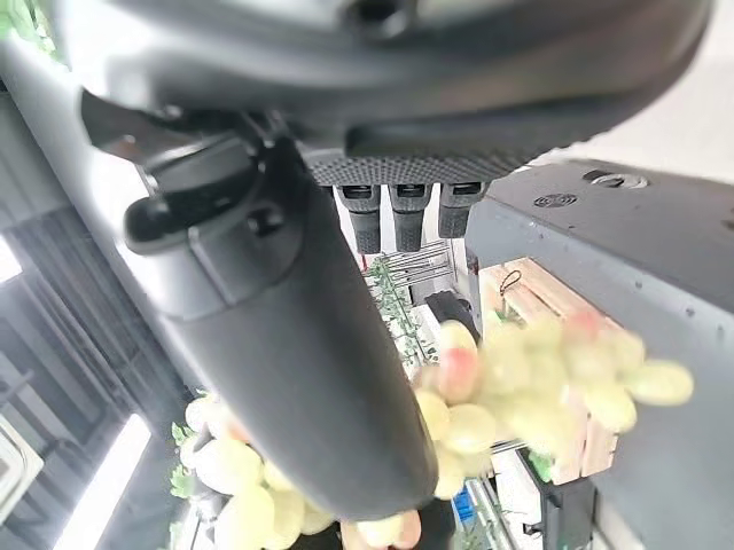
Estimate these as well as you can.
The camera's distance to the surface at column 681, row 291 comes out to 47.5 cm.
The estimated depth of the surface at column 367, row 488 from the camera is 7.0 cm.
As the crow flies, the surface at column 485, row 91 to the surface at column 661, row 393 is 16.4 cm.
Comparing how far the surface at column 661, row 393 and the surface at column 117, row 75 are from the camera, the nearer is the surface at column 117, row 75.
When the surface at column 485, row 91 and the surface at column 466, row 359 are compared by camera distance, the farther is the surface at column 466, row 359.
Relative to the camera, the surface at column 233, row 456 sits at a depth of 15.1 cm.
